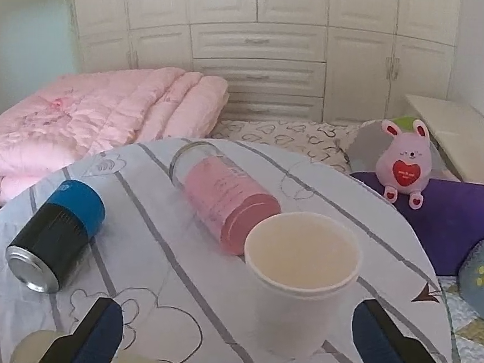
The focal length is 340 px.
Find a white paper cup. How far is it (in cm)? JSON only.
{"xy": [302, 258], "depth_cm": 20.7}
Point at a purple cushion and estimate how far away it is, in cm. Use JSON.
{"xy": [457, 215], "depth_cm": 60.5}
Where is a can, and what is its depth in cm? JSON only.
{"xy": [43, 255], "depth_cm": 26.6}
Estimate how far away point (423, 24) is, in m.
1.489
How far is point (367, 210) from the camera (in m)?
0.375
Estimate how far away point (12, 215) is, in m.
0.390
